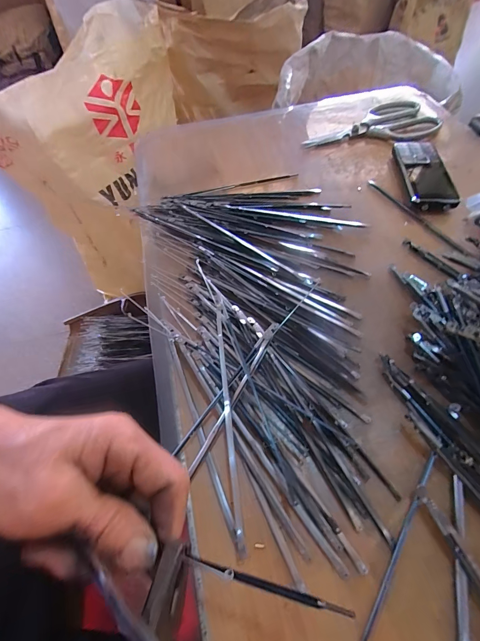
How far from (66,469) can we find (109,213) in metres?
0.715

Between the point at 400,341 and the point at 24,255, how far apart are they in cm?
142.9

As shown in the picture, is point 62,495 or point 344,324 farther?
point 344,324

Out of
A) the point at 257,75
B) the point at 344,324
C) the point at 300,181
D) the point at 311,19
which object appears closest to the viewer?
the point at 344,324

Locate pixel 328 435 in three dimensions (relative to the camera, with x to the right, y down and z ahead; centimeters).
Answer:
(6.7, 8.6, 23.7)

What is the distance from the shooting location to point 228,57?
713 mm

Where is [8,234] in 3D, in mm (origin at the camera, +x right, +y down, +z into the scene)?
(-981, -362, 1310)

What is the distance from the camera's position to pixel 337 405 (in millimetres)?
253

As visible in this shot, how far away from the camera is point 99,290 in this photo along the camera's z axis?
3.538 feet

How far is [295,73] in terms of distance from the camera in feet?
2.284

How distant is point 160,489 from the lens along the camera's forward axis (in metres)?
0.162

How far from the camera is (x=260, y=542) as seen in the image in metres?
0.207

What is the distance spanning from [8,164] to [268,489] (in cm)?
78.0

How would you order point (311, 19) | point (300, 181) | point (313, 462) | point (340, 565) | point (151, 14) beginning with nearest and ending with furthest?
point (340, 565), point (313, 462), point (300, 181), point (151, 14), point (311, 19)

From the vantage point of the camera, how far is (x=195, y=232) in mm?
355

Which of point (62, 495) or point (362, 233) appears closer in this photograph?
point (62, 495)

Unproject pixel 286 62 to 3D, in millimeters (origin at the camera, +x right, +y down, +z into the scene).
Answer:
(99, -549, 661)

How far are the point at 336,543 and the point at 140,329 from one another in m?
0.830

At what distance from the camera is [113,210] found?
0.730 meters

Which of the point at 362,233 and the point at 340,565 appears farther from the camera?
the point at 362,233

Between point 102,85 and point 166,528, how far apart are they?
733 mm

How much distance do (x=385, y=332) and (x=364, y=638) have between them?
8.23 inches

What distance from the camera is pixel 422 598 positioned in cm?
18.9
